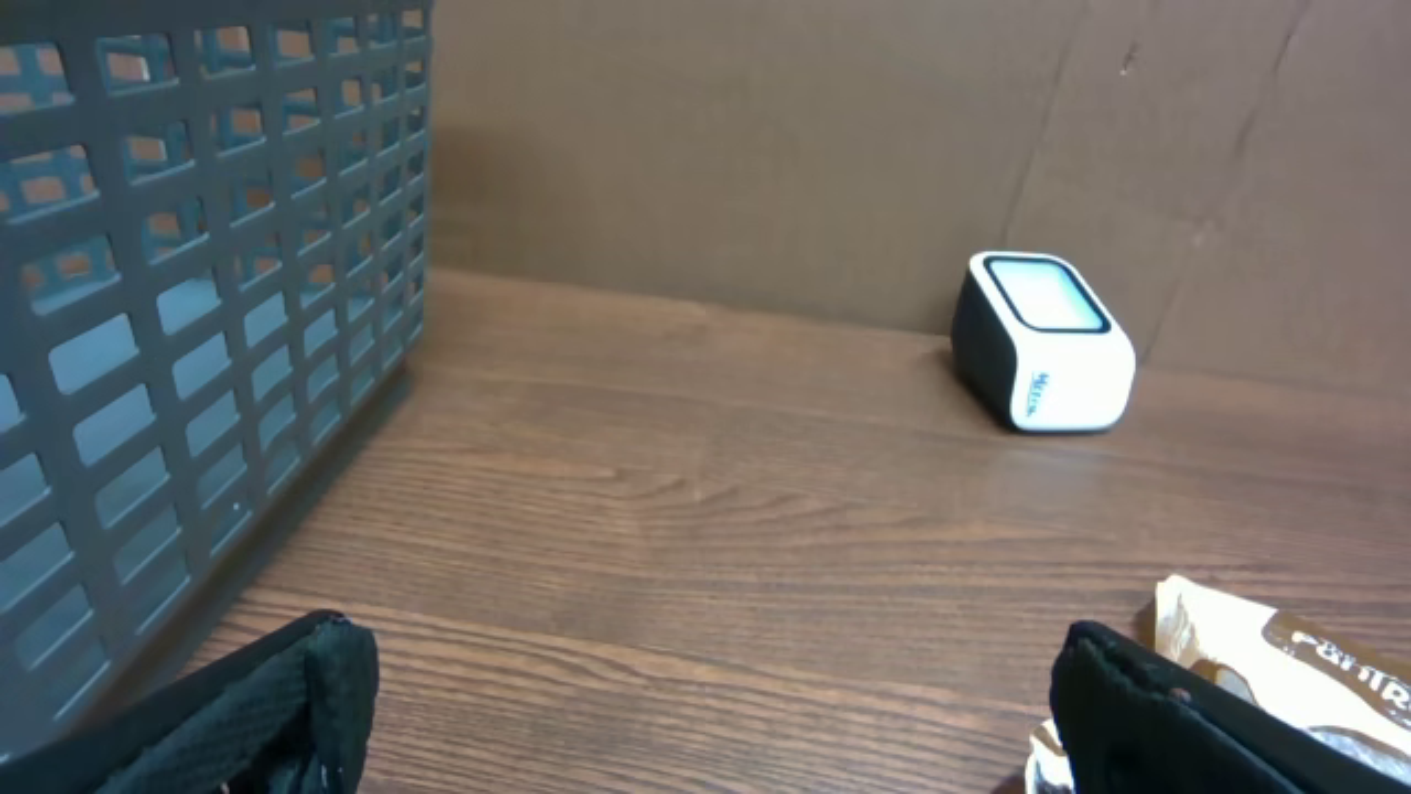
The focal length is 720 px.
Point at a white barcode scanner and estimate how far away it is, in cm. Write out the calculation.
Pixel: (1041, 345)
Edges: (953, 341), (1129, 341)
Apparent size = 1129 − 953 = 176 px
Actual size ≈ 11.6 cm
Depth = focal length × actual size ÷ apparent size = 720 × 11.6 ÷ 176 = 47.5 cm
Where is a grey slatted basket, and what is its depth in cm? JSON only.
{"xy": [276, 243], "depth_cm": 26.8}
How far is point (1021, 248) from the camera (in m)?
0.573
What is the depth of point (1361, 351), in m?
0.581
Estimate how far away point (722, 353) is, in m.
0.542
